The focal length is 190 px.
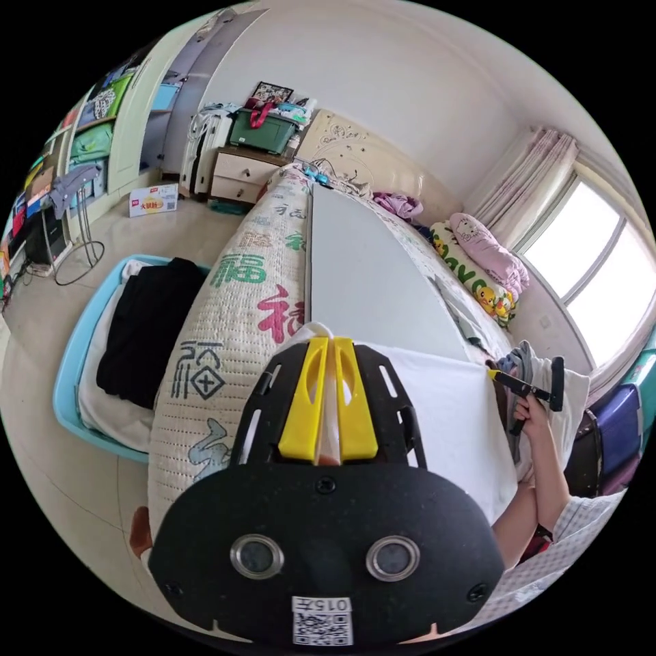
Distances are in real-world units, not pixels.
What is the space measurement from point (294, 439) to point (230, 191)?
6.238 feet

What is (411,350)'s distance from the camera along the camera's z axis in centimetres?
37.3

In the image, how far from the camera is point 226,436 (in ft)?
0.541

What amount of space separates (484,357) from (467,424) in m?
0.475

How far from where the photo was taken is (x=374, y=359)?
0.330 ft

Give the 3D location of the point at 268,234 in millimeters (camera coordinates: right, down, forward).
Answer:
(-166, -266, 459)

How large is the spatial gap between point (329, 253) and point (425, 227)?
1919 millimetres

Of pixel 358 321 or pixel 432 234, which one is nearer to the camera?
pixel 358 321

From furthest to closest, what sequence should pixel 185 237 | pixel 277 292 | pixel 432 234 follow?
pixel 432 234
pixel 185 237
pixel 277 292

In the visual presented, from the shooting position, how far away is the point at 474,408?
335 millimetres

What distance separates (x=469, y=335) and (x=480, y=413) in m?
0.376

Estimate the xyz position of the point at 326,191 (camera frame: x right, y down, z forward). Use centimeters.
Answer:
(-2.1, -91.5, 103.6)

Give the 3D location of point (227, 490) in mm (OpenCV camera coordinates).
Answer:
(-31, 47, 41)

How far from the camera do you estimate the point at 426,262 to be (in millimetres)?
1002

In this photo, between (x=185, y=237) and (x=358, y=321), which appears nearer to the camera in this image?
(x=358, y=321)

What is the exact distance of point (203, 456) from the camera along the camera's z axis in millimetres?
144

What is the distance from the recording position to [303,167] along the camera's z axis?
48.31 inches

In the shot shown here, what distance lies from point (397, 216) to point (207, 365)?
85.13 inches

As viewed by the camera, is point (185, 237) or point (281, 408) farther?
point (185, 237)

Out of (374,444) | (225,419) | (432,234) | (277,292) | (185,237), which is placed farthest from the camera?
(432,234)

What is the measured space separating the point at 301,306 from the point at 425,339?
305 mm

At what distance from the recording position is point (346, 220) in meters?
0.740

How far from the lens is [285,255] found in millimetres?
426
